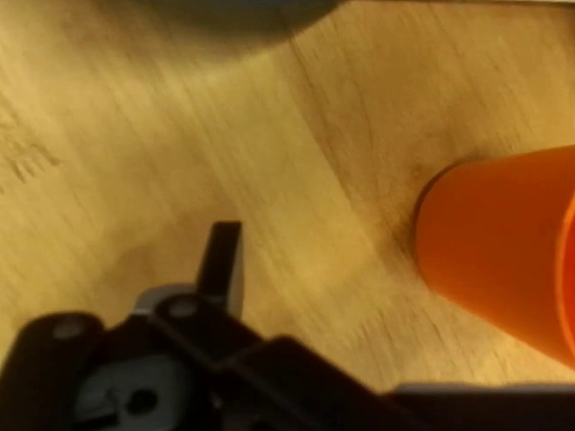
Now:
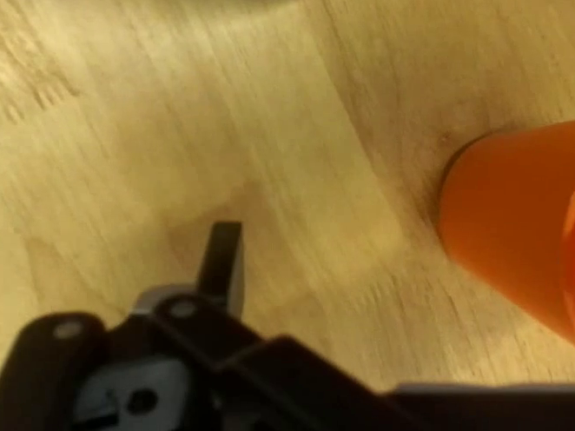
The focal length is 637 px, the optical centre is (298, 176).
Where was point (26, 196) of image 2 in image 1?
[11, 274]
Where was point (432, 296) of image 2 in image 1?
[418, 326]
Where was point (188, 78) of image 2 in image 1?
[168, 137]
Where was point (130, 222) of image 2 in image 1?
[121, 288]
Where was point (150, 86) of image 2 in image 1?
[131, 148]
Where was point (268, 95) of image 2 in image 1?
[248, 146]
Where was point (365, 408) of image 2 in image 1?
on the gripper
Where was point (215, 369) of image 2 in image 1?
on the gripper
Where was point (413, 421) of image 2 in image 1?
on the gripper
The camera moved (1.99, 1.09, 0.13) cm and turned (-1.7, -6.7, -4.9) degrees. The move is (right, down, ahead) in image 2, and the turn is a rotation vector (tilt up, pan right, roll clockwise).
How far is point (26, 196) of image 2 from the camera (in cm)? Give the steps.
Same point in image 1: (11, 274)
Lens distortion: small
With the camera's turn undone = (11, 274) rotated by (1.7, 6.7, 4.9) degrees = (91, 230)
Parallax in x = 91 - 26 = 65 px
Pixels from centre = 91 - 298 = -207 px
Depth = (focal length * move right - pixels from centre * move ahead) / parallax = (637 * 1.99 - (-207) * 0.13) / 65 = (1267.63 - (-26.91)) / 65 = 1294.54 / 65 = 19.9 cm
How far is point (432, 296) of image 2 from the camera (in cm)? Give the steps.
Same point in image 1: (418, 326)
Lens distortion: small
With the camera's turn undone = (418, 326) rotated by (1.7, 6.7, 4.9) degrees = (483, 323)
Parallax in x = 483 - 432 = 51 px
Pixels from centre = 483 - 298 = 185 px
Depth = (focal length * move right - pixels from centre * move ahead) / parallax = (637 * 1.99 - 185 * 0.13) / 51 = (1267.63 - 24.05) / 51 = 1243.58 / 51 = 24.4 cm
